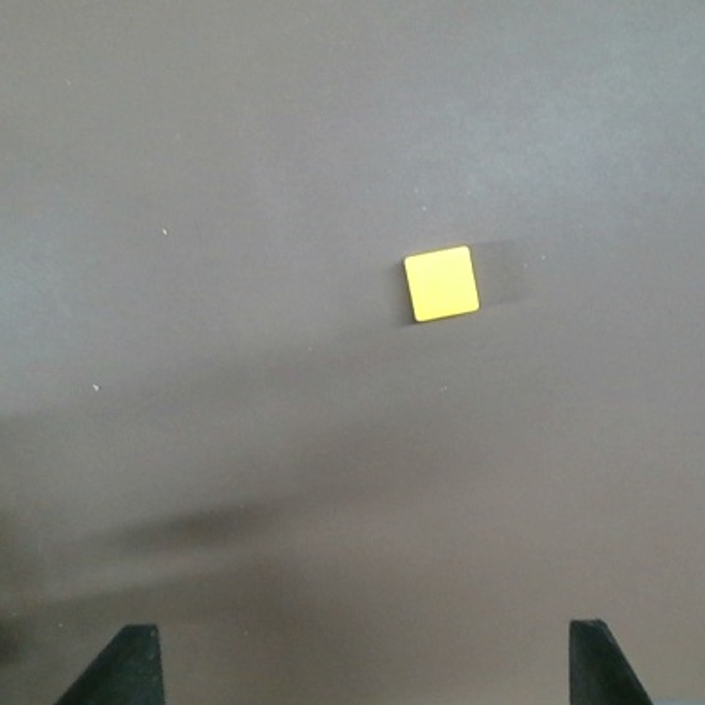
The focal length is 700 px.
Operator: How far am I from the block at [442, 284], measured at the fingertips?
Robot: The fingertips are 39.6 centimetres from the block at [442, 284].
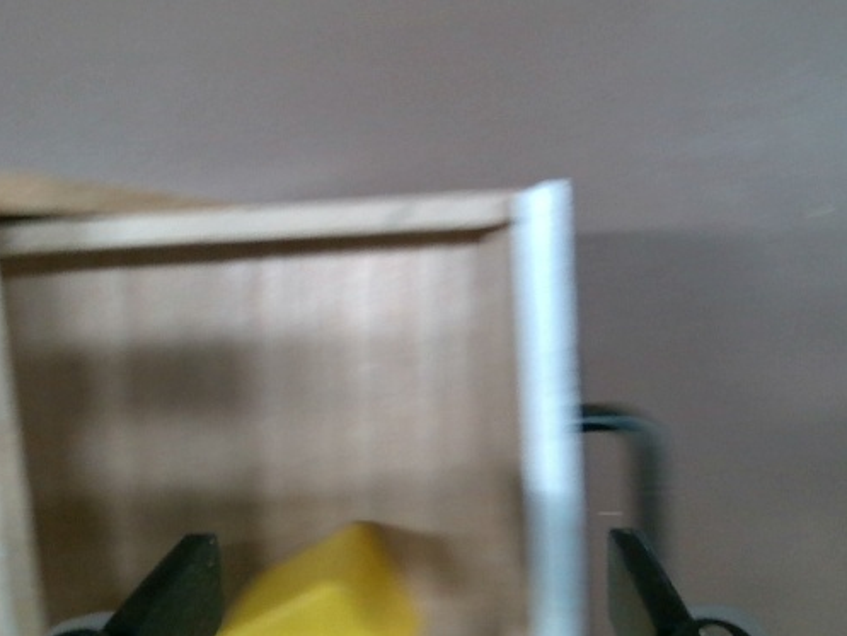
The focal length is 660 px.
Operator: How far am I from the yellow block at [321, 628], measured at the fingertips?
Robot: The fingertips are 4.6 centimetres from the yellow block at [321, 628].
